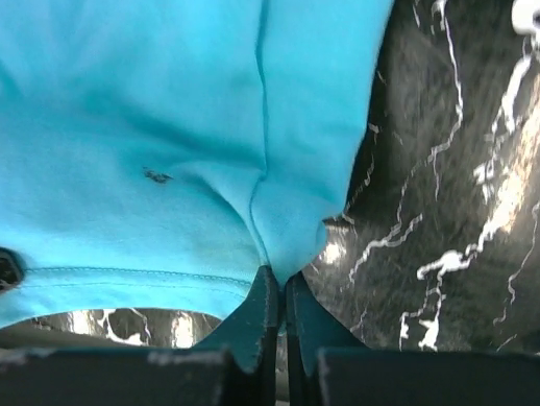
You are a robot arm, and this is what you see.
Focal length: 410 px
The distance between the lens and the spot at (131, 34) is 5.8 inches.
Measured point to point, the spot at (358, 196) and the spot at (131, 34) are 4.1 inches apart.
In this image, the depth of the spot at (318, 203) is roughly 5.8 inches.
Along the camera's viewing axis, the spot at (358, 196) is 6.7 inches out.
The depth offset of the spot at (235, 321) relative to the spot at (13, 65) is -2.5 inches.
